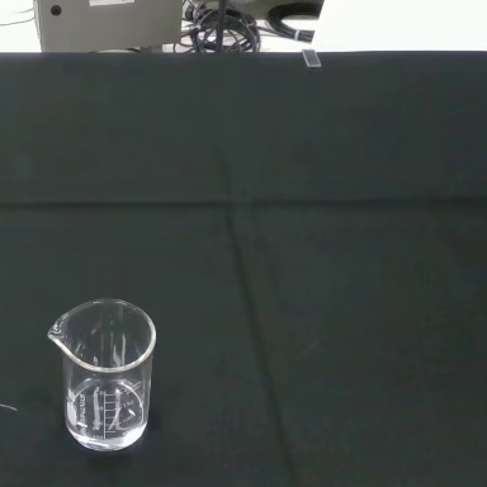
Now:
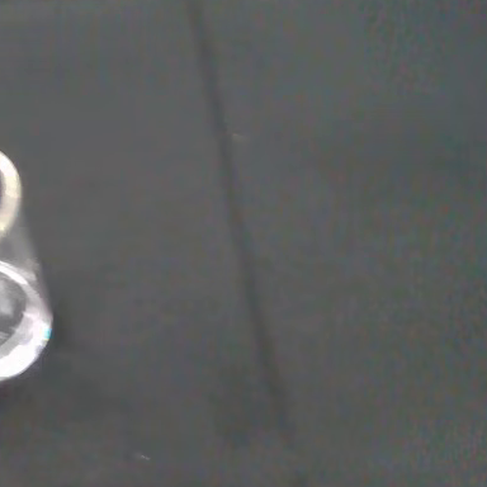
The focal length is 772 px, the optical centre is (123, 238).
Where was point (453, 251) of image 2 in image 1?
[394, 387]
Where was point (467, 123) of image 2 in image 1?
[402, 309]
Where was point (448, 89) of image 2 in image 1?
[390, 287]
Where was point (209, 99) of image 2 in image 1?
[239, 283]
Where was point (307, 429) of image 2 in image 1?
[308, 486]
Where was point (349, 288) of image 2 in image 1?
[331, 405]
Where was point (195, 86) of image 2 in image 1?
[229, 274]
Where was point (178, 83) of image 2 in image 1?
[218, 271]
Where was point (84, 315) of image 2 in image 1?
[168, 413]
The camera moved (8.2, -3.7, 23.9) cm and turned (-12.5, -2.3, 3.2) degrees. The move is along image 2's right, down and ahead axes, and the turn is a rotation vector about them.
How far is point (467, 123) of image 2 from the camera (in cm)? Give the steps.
Match in image 1: (402, 309)
Lens distortion: too large to triangulate
Estimated depth ≈ 43.9 cm
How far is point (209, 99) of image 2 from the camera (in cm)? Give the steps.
Match in image 1: (239, 283)
Lens distortion: small
Corrected for the turn = (239, 283) rotated by (12.5, 2.3, -3.2) degrees = (270, 106)
Shift in x = 270 − 209 = 61 px
Pixels from centre = 270 − 123 = 147 px
Depth = (focal length × move right − pixels from centre × move ahead) ÷ shift = (772 × 8.2 − 147 × 23.9) ÷ 61 = (6330.4 − 3513.3) ÷ 61 = 2817.1 ÷ 61 = 46.2 cm
